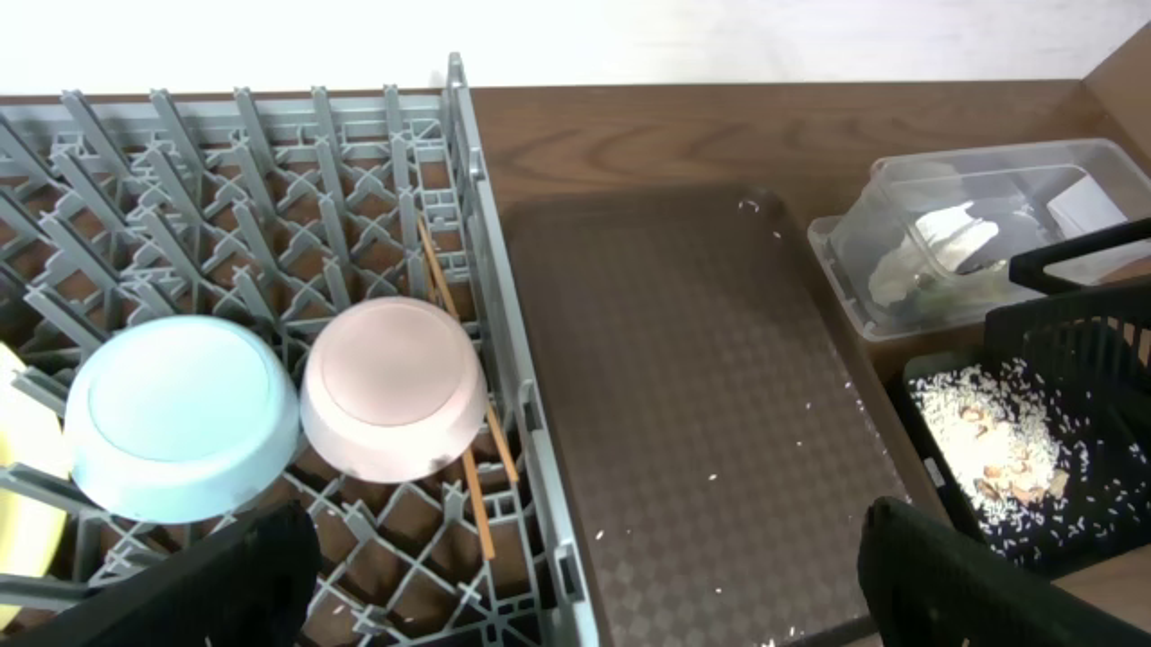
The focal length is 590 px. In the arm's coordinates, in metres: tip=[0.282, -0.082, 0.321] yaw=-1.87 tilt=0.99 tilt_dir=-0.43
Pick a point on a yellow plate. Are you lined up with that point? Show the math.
Yellow plate: at (33, 446)
Where the gripper would land, going straight down: (474, 625)
Error right in the picture ≈ -0.268 m
Error up in the picture ≈ 0.086 m
Picture right, in the arm's axes = (cos(yaw), sin(yaw)) = (cos(-1.87), sin(-1.87)) = (-0.295, -0.956)
Picture up, in the arm's axes = (-sin(yaw), cos(yaw)) = (0.956, -0.295)
Move = error right × picture right + error up × picture up = -0.268 × (-0.295, -0.956) + 0.086 × (0.956, -0.295) = (0.161, 0.231) m
Goal = tip + move = (0.282, -0.082) + (0.161, 0.231) = (0.443, 0.149) m
Length of the move = √(0.161² + 0.231²) = 0.282 m
Lined up (within 0.02 m)? 0.282 ≥ 0.02, so no
